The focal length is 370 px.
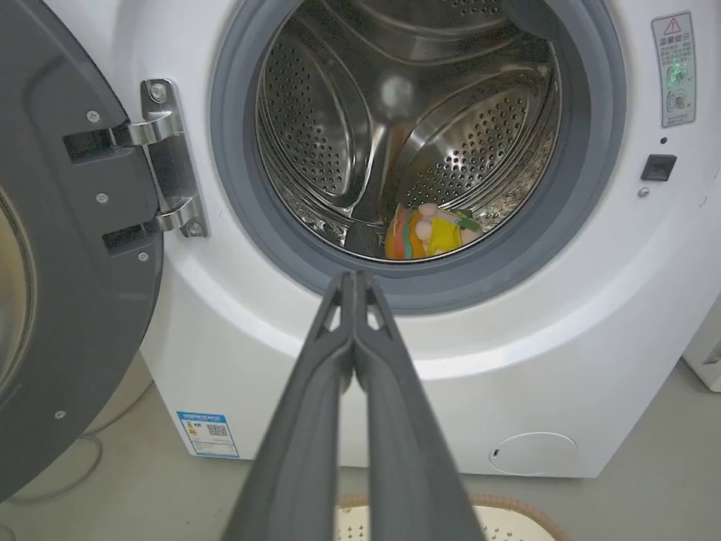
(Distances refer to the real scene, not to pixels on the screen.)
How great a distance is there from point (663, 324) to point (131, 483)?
73.6 centimetres

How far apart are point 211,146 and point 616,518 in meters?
0.703

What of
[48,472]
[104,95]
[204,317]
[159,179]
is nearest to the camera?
[104,95]

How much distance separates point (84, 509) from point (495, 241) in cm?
68.3

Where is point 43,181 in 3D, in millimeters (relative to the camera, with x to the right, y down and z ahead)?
(-213, -60, 240)

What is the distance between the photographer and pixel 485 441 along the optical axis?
1.611 feet

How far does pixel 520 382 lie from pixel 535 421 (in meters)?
0.082

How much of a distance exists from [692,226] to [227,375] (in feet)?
1.626

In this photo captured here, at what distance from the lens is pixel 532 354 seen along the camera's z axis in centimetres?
39.7

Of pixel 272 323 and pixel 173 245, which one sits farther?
pixel 272 323

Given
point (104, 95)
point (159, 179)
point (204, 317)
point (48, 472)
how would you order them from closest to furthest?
point (104, 95) → point (159, 179) → point (204, 317) → point (48, 472)

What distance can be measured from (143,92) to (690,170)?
45.4 cm

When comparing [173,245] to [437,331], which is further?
[437,331]

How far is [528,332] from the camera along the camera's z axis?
15.96 inches

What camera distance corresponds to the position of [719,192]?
28.5cm

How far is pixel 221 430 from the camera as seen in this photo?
0.517 m

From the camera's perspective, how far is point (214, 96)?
29.2 centimetres

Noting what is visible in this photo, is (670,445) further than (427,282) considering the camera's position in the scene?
Yes

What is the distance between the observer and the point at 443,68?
0.608 meters

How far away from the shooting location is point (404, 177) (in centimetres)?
72.0

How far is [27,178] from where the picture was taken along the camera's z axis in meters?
0.233

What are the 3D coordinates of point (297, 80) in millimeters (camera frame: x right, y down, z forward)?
(-112, -335, 638)

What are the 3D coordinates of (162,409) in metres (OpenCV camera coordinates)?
(-0.359, 0.253, 0.666)
